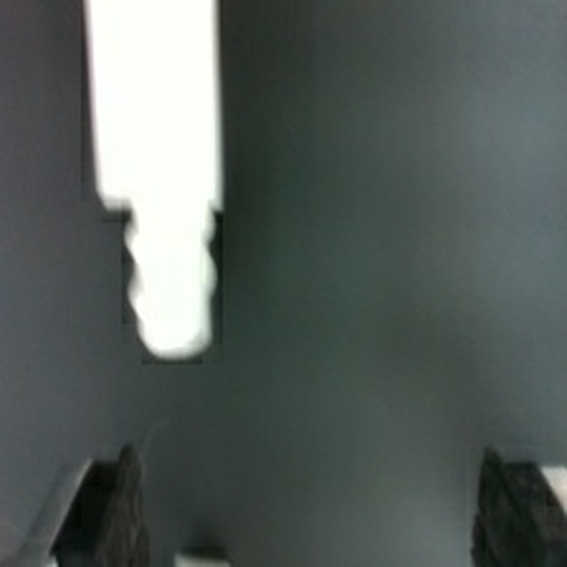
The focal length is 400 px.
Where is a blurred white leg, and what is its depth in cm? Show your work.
Pixel: (158, 153)
Edge pixels: (96, 181), (220, 176)
Size in pixels = sqrt((220 - 96)^2 + (181 - 176)^2) = 124 px
Real size: about 4.1 cm
Distance = focal length * real size / size in pixels = 400 * 4.1 / 124 = 13.2 cm
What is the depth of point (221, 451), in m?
0.156
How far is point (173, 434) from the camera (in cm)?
15.3
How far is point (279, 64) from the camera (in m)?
0.138
